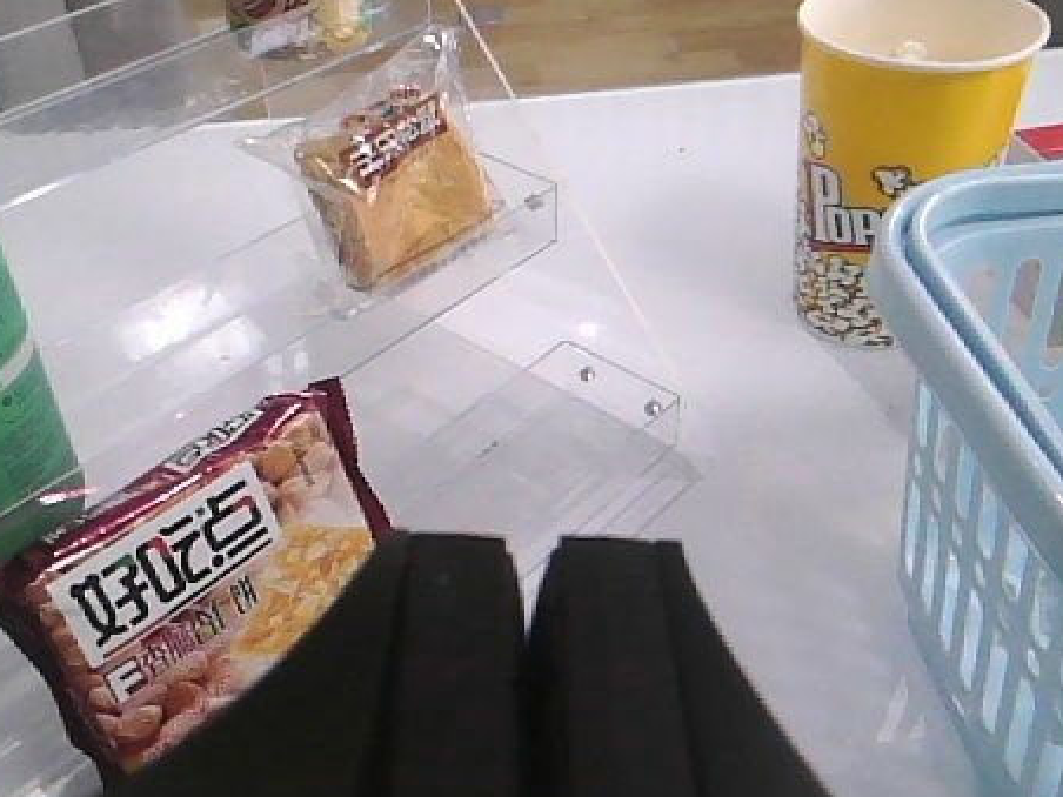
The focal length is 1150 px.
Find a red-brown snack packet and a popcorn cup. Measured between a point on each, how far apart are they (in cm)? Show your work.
Red-brown snack packet: at (151, 607), depth ≈ 39.5 cm
Popcorn cup: at (916, 67), depth ≈ 53.9 cm
Difference across the image ≈ 37.9 cm
Depth difference = 53.9 − 39.5 = 14.4 cm
Distance = √(difference across the image² + depth difference²) = √(37.9² + 14.4²) = 40.5 cm
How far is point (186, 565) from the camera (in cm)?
40.3
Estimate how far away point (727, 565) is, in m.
0.535
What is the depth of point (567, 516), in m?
0.563
